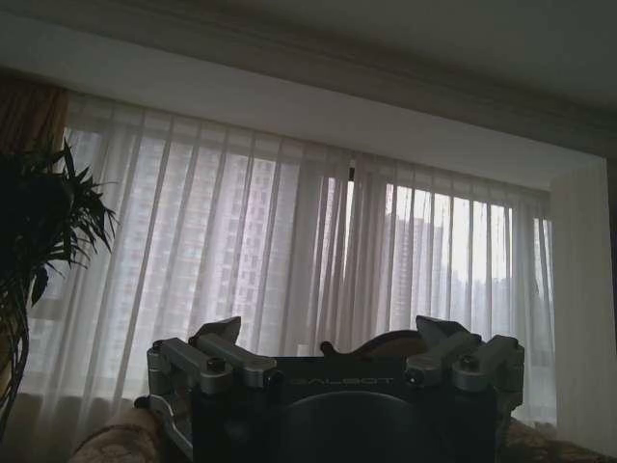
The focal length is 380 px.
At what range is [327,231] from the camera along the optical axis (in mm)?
2761

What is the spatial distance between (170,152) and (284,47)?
113.2 cm

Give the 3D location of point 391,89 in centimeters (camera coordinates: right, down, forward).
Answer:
(43.4, -78.3, 202.5)

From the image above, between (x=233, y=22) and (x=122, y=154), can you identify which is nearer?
(x=233, y=22)

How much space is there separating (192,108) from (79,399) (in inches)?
74.19

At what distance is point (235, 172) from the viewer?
2661 millimetres

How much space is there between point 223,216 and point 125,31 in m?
1.20

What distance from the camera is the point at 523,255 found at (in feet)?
10.34

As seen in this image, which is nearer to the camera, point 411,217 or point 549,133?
point 549,133

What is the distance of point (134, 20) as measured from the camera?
1.76 meters

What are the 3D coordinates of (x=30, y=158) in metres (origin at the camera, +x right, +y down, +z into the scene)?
(-1.213, -0.333, 1.629)

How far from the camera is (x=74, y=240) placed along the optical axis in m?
1.88

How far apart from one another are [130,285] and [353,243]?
1.53 meters

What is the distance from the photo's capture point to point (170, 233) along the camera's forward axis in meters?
2.48

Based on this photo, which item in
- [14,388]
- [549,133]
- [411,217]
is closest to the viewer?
[14,388]

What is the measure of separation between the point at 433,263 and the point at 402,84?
1.44m

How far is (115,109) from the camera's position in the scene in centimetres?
252.9

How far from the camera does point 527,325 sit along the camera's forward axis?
3037 mm

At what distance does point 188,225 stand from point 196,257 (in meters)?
0.22

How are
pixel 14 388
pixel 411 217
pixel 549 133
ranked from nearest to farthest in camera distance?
pixel 14 388 → pixel 549 133 → pixel 411 217

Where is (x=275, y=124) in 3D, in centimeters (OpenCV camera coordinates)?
(-23.0, -72.3, 247.8)

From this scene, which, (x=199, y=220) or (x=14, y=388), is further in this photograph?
(x=199, y=220)

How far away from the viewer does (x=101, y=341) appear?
2283 mm
